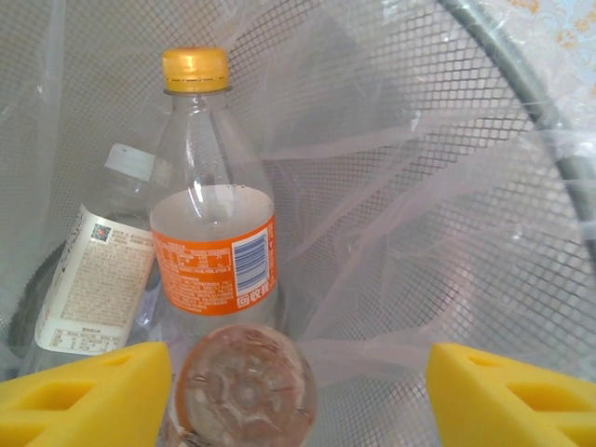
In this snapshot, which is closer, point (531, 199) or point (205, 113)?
point (531, 199)

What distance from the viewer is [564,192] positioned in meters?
0.10

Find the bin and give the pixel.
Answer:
(419, 186)

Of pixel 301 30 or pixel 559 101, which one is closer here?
pixel 559 101

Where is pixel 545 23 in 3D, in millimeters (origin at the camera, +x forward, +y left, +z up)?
(371, -257, 205)

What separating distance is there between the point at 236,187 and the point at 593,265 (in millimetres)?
152

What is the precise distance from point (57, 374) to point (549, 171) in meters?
0.14

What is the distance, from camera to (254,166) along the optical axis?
0.668ft

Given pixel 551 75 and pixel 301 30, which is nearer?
pixel 551 75

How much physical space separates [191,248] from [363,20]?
0.13m

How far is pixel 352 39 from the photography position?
0.15 meters

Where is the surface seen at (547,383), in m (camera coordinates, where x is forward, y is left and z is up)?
(0.070, -0.049, -0.031)

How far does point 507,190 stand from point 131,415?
0.12 meters

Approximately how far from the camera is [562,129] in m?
0.11

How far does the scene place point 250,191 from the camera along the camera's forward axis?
0.651 feet

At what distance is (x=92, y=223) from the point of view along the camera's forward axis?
19.3 centimetres

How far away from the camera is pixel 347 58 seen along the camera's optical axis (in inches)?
6.07

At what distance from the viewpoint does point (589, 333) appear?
9.6 cm
